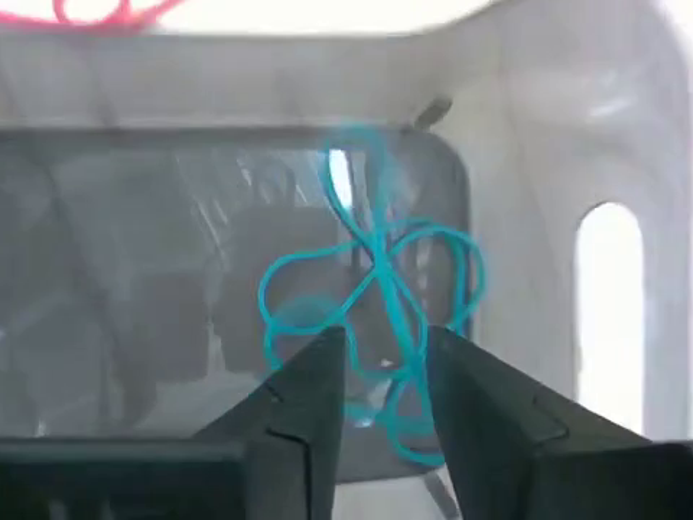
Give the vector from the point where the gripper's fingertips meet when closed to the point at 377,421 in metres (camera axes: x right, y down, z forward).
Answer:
(0.001, 0.037, 0.054)

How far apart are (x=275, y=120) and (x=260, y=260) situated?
4.7 centimetres

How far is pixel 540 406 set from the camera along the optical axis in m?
0.068

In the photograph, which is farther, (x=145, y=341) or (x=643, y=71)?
(x=643, y=71)

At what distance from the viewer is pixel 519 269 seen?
0.169 meters

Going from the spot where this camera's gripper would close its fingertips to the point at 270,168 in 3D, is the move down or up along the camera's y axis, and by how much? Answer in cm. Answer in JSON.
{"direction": "up", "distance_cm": 4.9}

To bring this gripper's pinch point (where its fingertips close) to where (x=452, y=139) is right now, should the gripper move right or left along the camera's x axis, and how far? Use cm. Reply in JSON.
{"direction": "right", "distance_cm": 2.7}

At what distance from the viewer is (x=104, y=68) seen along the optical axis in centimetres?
14.7

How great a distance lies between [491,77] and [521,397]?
0.129m

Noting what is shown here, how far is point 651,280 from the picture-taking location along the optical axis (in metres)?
0.176

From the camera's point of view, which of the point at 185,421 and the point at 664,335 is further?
the point at 664,335

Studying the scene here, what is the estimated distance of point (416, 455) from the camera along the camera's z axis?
0.540 feet

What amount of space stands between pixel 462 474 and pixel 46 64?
0.536ft

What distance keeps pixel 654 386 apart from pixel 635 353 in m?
0.015

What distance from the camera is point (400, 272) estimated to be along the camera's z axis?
0.534 ft

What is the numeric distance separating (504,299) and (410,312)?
35 millimetres

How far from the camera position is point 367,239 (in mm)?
161

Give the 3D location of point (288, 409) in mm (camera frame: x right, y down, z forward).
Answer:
(-8, 21, 66)

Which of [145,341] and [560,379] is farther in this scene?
[560,379]

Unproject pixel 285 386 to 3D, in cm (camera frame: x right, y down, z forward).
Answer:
(-1.0, 2.0, 7.4)

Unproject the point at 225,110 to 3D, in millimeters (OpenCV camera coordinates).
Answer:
(-39, -49, 153)

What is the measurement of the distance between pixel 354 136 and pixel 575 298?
0.326 feet

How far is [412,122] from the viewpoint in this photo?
0.162m

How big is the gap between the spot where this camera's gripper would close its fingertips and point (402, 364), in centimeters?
5.8

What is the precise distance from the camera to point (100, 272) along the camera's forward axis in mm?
149
